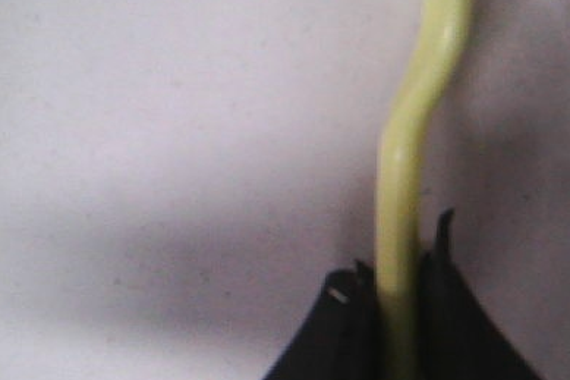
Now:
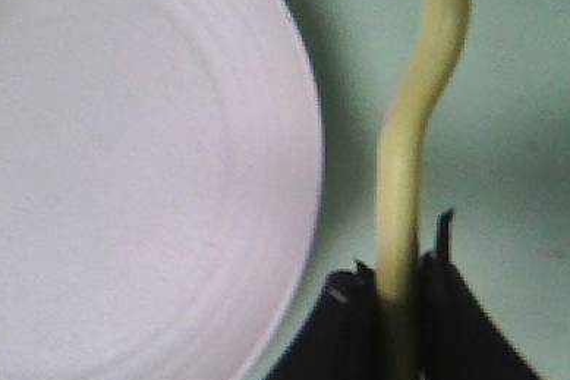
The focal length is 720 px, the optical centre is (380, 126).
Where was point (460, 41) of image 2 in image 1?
moved
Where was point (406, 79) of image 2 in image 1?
moved
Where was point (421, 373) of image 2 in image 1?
on the gripper
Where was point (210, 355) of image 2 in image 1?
out of view
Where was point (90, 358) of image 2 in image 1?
out of view
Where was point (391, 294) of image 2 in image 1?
on the gripper
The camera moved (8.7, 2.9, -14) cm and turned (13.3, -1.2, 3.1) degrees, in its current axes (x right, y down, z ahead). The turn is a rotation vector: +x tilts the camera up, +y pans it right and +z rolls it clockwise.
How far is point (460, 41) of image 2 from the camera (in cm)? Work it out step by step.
Same point in image 1: it moved, so can't triangulate
Estimated depth ≈ 11.5 cm
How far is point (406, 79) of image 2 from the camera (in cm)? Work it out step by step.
Same point in image 1: it moved, so can't triangulate
Estimated depth ≈ 11.7 cm
